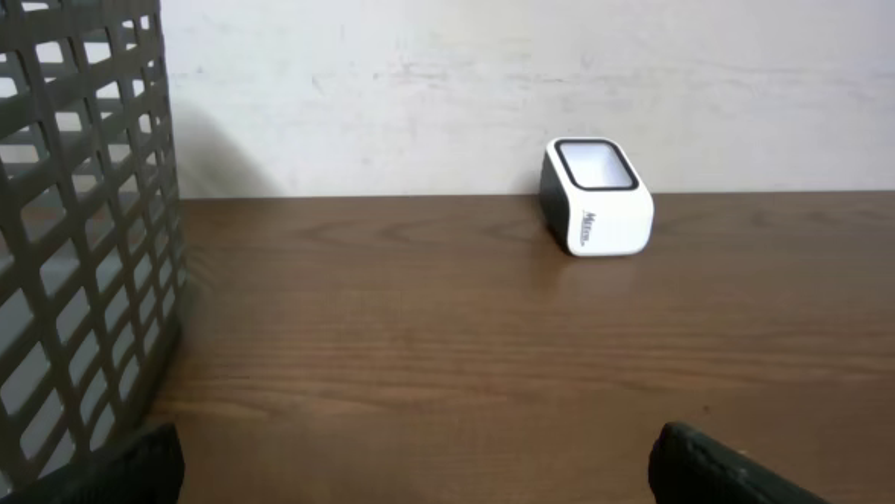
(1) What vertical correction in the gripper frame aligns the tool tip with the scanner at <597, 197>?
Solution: 2.7in down
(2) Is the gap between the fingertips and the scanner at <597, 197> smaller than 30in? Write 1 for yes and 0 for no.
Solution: 1
